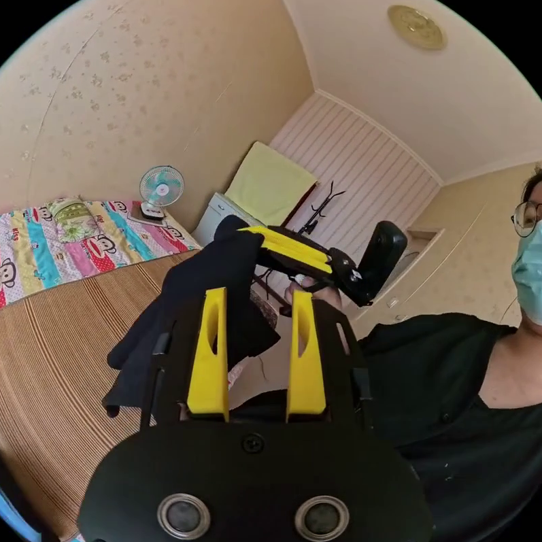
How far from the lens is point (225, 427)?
4.4 centimetres

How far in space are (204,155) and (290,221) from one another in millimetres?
1460

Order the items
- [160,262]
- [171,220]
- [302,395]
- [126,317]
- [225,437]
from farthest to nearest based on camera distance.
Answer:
1. [171,220]
2. [160,262]
3. [126,317]
4. [302,395]
5. [225,437]

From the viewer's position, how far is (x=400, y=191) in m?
2.331

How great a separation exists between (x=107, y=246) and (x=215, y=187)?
6.263 ft

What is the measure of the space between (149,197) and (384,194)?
2901mm

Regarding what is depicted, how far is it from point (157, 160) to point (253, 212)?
144.4 centimetres

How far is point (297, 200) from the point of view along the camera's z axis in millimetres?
2456

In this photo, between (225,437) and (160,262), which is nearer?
(225,437)

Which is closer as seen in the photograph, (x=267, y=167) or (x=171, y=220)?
(x=171, y=220)

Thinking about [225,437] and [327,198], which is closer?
[225,437]

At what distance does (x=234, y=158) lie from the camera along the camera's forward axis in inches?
95.99

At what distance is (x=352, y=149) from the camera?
2454 millimetres

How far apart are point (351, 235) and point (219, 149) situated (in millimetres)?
2120

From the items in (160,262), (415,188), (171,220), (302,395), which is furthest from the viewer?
(415,188)

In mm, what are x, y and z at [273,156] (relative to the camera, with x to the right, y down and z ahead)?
(41, -1595, 2426)

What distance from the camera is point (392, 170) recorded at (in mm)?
2316

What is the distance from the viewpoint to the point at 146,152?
4.315ft

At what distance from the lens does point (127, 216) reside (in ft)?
4.375

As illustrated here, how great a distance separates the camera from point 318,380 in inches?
2.62

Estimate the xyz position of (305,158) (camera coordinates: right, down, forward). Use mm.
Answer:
(542, -1751, 2697)

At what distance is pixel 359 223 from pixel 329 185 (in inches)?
27.73

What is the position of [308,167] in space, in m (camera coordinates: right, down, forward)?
(0.574, -1.582, 2.702)
